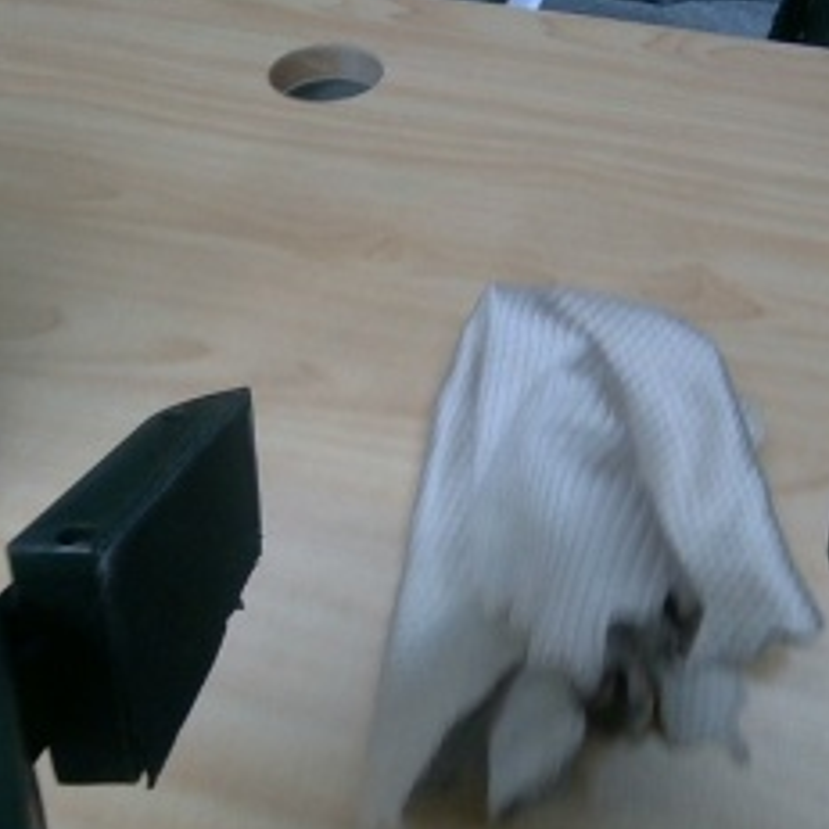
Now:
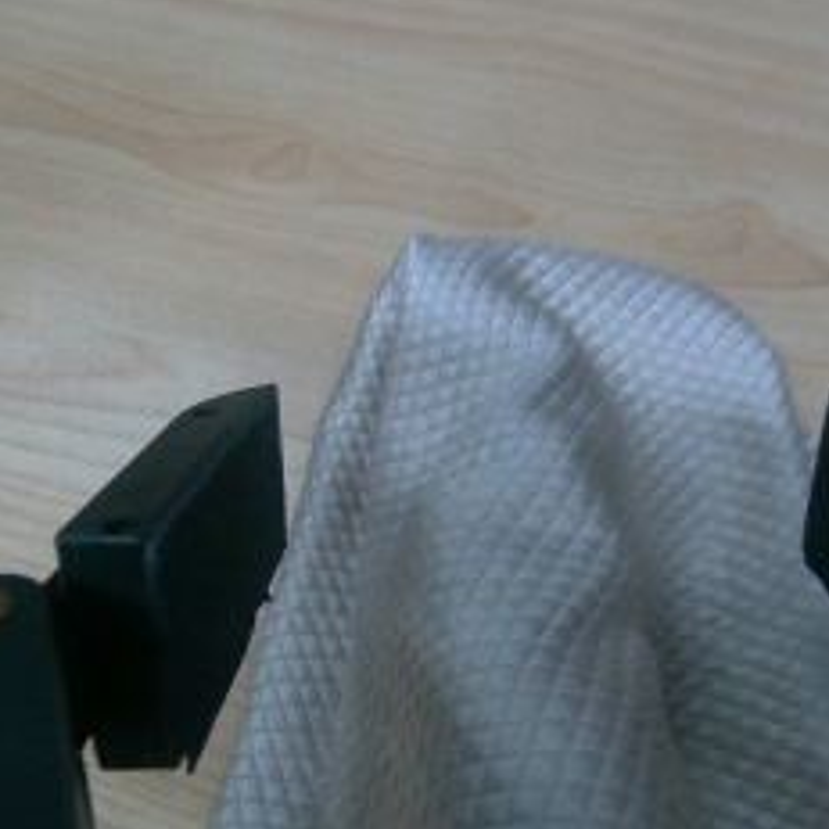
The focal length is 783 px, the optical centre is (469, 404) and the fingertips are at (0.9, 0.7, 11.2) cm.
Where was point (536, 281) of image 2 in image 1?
[569, 309]
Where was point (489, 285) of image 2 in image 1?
[540, 312]
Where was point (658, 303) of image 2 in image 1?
[643, 320]
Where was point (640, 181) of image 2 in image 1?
[627, 255]
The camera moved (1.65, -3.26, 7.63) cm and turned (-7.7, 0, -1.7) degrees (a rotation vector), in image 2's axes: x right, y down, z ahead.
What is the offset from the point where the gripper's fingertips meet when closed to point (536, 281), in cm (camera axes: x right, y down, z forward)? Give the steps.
Match in image 1: (569, 309)
Lens distortion: small
With the camera's turn undone = (569, 309) rotated by (7.7, 0, 1.7) degrees = (576, 203)
Disparity in y = 203 − 281 = -78 px
Pixels from centre = 203 − 404 = -201 px
Depth = (focal length × move down − pixels from centre × move ahead) / disparity = (783 × (-3.26) − (-201) × 7.63) / (-78) = (-2552.58 − (-1533.63)) / (-78) = -1018.95 / (-78) = 13.1 cm
Right of the camera = (x − centre x) × depth / focal length = (536 − 469) × 13.1 / 783 = 1.1 cm
Down from the camera = (y − centre y) × depth / focal length = (281 − 404) × 13.1 / 783 = -2.1 cm
From the fingertips = (right, down, depth) − fingertips = (1.1, -2.1, 13.1) − (0.9, 0.7, 11.2) = (0.2, -2.8, 1.9) cm
Between the fingers? no
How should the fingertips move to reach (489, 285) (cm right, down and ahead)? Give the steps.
Match in image 1: (540, 312)
Lens distortion: small
With the camera's turn undone = (540, 312) rotated by (7.7, 0, 1.7) degrees = (546, 205)
Disparity in y = 205 − 285 = -80 px
Pixels from centre = 205 − 404 = -199 px
Depth = (focal length × move down − pixels from centre × move ahead) / disparity = (783 × (-3.26) − (-199) × 7.63) / (-80) = (-2552.58 − (-1518.37)) / (-80) = -1034.21 / (-80) = 12.9 cm
Right of the camera = (x − centre x) × depth / focal length = (489 − 469) × 12.9 / 783 = 0.3 cm
Down from the camera = (y − centre y) × depth / focal length = (285 − 404) × 12.9 / 783 = -2.0 cm
From the fingertips = (right, down, depth) − fingertips = (0.3, -2.0, 12.9) − (0.9, 0.7, 11.2) = (-0.6, -2.7, 1.7) cm
Between the fingers? no
